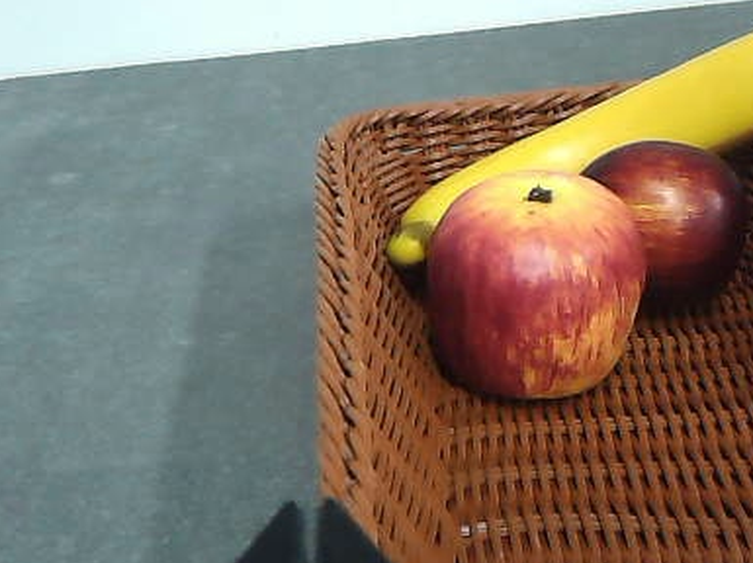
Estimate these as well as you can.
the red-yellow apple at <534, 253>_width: 6.6 centimetres
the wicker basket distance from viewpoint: 24.9 centimetres
